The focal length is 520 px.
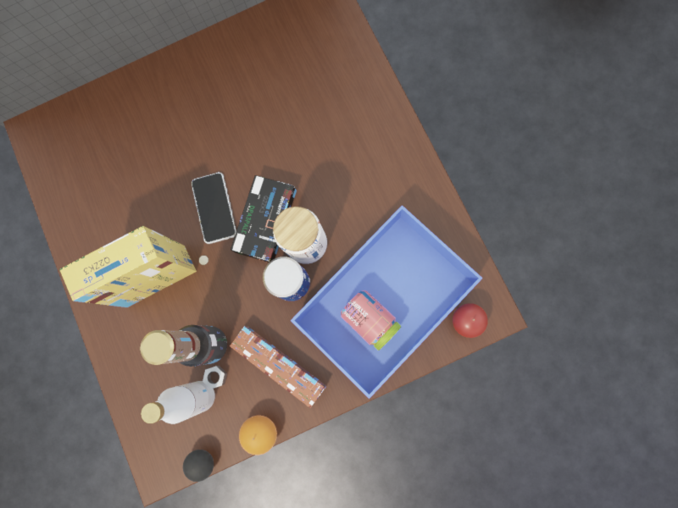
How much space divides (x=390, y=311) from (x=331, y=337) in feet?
0.41

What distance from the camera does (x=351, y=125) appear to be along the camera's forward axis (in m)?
1.10

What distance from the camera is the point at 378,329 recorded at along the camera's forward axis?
959 mm

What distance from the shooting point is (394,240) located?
1.05 metres

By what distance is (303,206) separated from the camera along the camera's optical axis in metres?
1.08

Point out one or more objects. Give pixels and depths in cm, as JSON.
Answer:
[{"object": "ball", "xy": [197, 466], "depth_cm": 95.9}, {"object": "nut", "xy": [208, 380], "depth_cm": 102.2}, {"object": "can", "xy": [286, 278], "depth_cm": 94.7}, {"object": "box", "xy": [278, 366], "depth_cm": 99.8}]

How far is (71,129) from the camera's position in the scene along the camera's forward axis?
1.14 meters

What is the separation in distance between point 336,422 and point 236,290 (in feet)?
2.56

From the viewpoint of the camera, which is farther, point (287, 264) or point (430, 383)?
point (430, 383)

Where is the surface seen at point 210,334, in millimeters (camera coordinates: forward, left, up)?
(956, 234, -146)

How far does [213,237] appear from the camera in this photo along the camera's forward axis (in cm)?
107.4

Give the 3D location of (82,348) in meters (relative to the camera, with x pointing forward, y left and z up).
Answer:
(1.749, 0.855, -0.315)

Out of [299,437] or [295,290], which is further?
[299,437]

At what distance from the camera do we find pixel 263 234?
103.6 centimetres

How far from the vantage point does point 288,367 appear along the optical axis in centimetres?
99.6

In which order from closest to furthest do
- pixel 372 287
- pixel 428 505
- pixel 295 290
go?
pixel 295 290, pixel 372 287, pixel 428 505

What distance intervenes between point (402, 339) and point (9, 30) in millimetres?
918

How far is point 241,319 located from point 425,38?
4.233 ft
